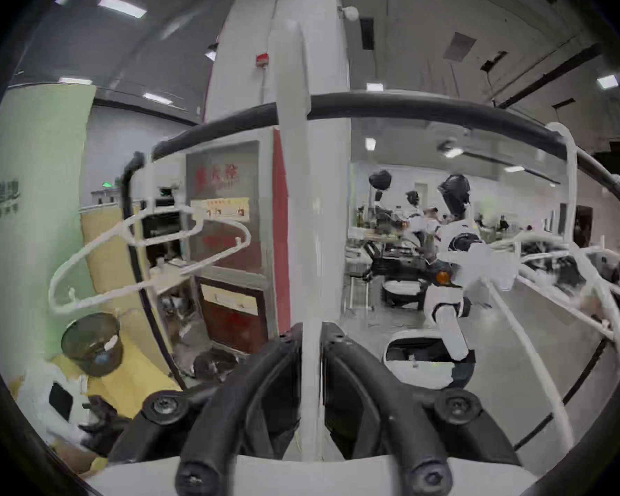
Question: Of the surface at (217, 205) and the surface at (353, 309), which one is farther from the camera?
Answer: the surface at (353, 309)

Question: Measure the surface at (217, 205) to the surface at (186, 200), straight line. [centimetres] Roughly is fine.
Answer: 26 centimetres

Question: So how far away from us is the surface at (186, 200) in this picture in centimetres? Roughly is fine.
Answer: 104 centimetres

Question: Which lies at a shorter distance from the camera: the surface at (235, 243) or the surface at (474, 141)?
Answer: the surface at (235, 243)

